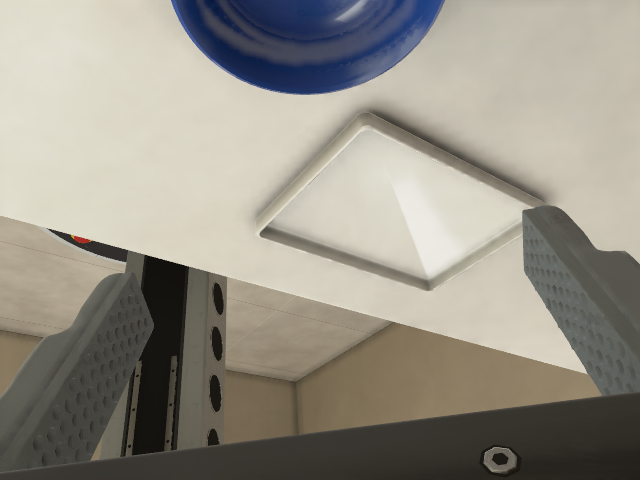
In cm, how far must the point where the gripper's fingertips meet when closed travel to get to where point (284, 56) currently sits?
13.9

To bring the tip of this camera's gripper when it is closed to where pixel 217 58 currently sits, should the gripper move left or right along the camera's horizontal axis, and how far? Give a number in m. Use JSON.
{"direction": "left", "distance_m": 0.046}

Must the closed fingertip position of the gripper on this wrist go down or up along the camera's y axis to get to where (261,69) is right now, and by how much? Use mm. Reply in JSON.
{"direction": "up", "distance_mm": 87}

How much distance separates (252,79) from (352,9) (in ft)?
0.191

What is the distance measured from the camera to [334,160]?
0.363 m

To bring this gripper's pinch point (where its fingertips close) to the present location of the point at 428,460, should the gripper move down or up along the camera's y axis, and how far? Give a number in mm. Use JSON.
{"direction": "down", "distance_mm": 18}

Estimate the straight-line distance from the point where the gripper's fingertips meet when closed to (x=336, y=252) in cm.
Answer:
28.5

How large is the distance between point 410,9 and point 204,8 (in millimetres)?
88

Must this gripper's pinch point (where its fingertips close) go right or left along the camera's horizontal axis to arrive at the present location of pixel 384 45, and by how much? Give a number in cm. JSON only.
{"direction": "right", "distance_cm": 2.7}

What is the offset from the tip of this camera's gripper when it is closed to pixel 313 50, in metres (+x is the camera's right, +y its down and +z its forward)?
(-0.005, -0.099, 0.103)

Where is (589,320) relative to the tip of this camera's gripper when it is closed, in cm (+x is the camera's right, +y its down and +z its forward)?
(5.2, 0.7, -5.0)

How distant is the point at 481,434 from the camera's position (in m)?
0.072

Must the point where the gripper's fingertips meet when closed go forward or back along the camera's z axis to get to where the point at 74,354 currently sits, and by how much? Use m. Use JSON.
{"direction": "back", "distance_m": 0.034}

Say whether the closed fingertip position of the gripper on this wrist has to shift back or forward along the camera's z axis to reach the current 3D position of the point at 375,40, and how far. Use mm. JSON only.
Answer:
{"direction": "forward", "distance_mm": 93}

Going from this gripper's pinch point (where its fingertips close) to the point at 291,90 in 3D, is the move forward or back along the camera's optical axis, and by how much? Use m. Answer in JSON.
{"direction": "forward", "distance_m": 0.096}

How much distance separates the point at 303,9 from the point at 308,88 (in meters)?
0.038

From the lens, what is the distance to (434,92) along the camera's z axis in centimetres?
32.8

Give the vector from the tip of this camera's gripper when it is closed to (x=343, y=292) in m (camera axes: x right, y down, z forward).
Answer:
(0.019, 0.039, 0.352)

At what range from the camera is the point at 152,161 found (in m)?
0.357

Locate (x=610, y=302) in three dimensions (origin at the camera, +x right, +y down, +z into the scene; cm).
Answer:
(5.7, 1.2, 11.2)
